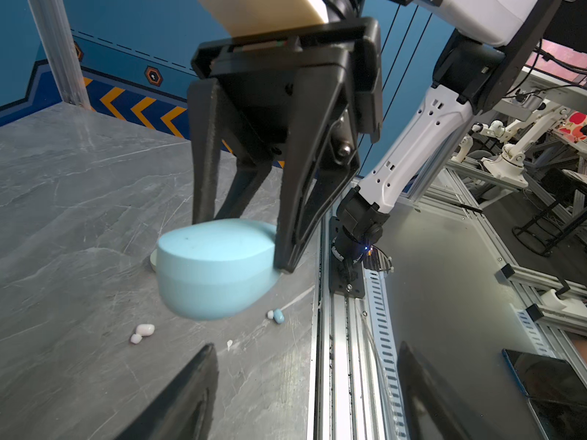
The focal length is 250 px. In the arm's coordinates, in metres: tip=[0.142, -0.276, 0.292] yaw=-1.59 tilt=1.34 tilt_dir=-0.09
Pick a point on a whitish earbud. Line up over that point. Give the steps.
Whitish earbud: at (142, 332)
Where the gripper would land: below the picture
Offset right in the picture ≈ -0.153 m
Offset up in the picture ≈ 0.113 m
Picture right, in the arm's axes = (cos(yaw), sin(yaw)) = (cos(-1.59), sin(-1.59)) = (-0.019, -1.000)
Picture up, in the arm's axes = (-sin(yaw), cos(yaw)) = (1.000, -0.019)
Move = offset right × picture right + offset up × picture up = -0.153 × (-0.019, -1.000) + 0.113 × (1.000, -0.019) = (0.116, 0.151) m
Target = tip + move = (0.142, -0.276) + (0.116, 0.151) = (0.258, -0.125) m
Length of the move = √(0.116² + 0.151²) = 0.190 m
Lined up already (within 0.02 m)? 0.190 ≥ 0.02, so no
